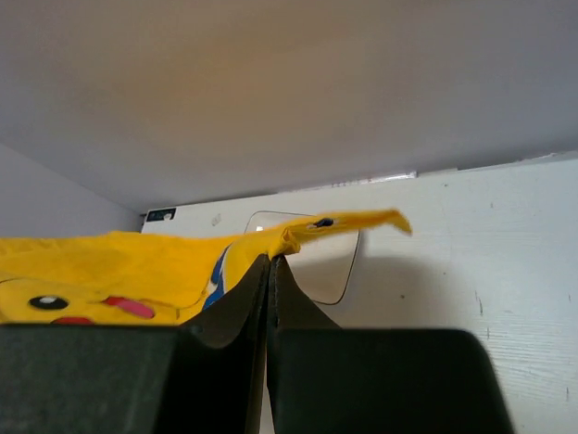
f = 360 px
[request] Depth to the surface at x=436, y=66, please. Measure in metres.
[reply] About 0.458 metres.
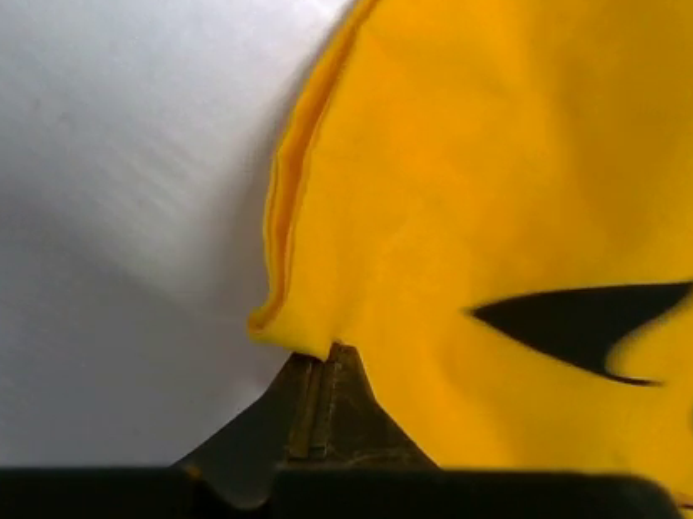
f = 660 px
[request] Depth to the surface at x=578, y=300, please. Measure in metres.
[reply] About 0.187 metres.
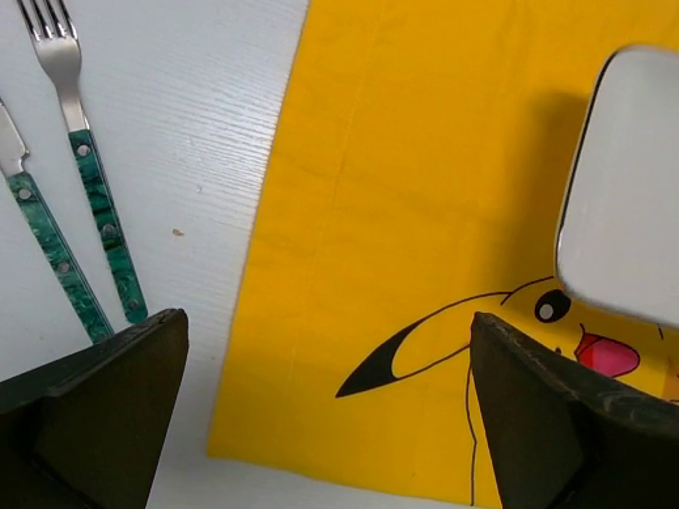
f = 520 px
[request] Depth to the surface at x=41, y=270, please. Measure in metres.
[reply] About 0.296 metres.
